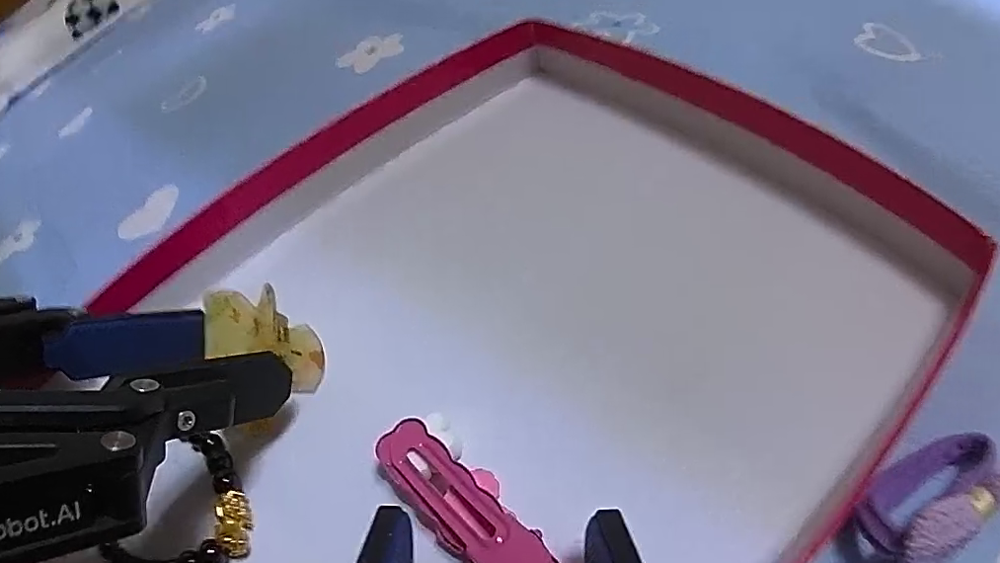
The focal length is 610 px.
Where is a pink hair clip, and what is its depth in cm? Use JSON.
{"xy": [508, 561], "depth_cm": 12.7}
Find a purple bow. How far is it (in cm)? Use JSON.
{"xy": [980, 490], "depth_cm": 10.5}
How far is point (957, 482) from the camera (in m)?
0.112
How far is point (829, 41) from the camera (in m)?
0.232
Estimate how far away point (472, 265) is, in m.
0.198
